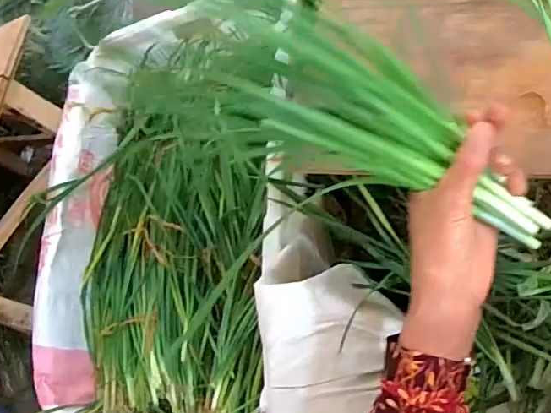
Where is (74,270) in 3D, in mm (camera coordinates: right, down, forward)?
(-357, 118, 851)

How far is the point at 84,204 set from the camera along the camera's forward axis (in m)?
0.89

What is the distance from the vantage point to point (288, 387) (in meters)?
0.46

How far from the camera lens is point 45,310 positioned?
2.596 ft

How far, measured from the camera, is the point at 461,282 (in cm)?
30.0

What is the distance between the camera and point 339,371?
0.44 meters

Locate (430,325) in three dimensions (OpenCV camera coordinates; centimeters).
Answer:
(9.0, 7.4, 30.0)

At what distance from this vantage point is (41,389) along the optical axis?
0.75m

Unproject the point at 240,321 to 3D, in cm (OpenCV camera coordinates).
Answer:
(-4.8, 13.8, 62.5)

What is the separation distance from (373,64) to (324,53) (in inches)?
1.31

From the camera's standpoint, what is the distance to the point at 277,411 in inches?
18.66

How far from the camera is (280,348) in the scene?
18.41 inches

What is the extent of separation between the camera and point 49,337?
77.7cm
